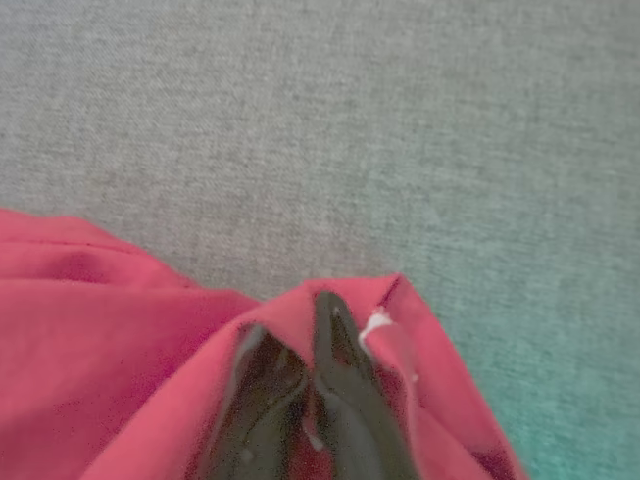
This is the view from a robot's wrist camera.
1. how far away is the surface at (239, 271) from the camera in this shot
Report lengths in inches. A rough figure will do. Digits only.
5
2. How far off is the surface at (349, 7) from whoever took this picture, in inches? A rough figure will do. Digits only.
6
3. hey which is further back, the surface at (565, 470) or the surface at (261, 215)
surface at (261, 215)
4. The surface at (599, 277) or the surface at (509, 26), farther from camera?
surface at (509, 26)
